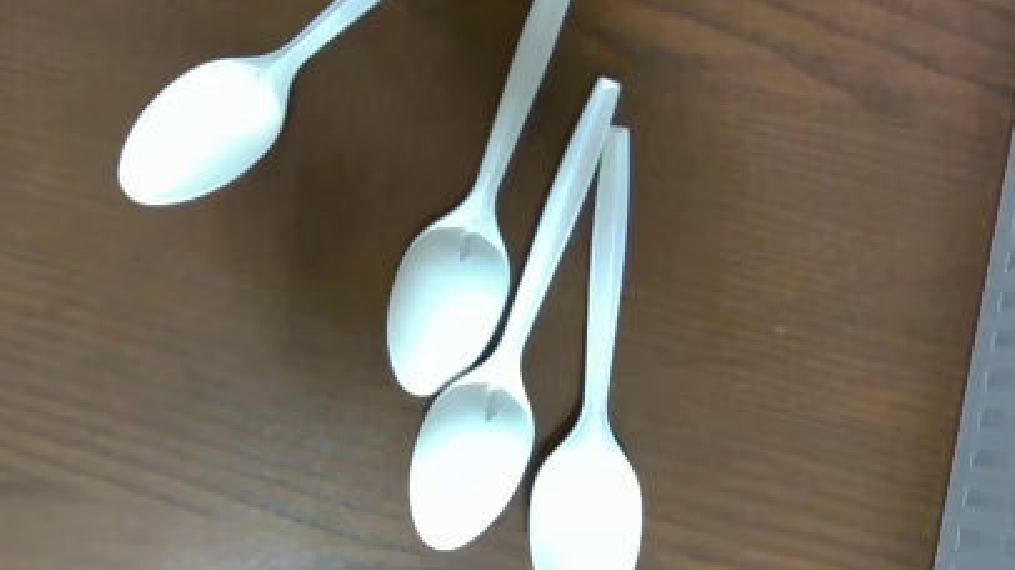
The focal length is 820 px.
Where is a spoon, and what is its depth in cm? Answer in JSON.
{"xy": [476, 441], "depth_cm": 27.1}
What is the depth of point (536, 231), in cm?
27.8
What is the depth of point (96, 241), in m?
0.271
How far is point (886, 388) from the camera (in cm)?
28.4
